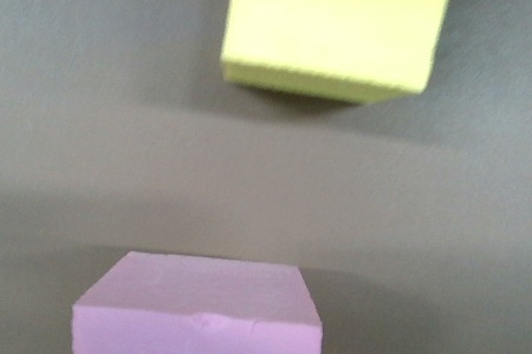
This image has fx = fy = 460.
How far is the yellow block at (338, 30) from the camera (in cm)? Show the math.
True size ≈ 6.0 cm
Endpoints: (225, 30), (440, 30)
Apparent size = 440 − 225 = 215 px
Distance = focal length × true size / apparent size = 460 × 6.0 / 215 = 12.8 cm
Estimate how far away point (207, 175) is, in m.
0.194
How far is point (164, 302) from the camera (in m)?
0.119
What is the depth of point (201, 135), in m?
0.190
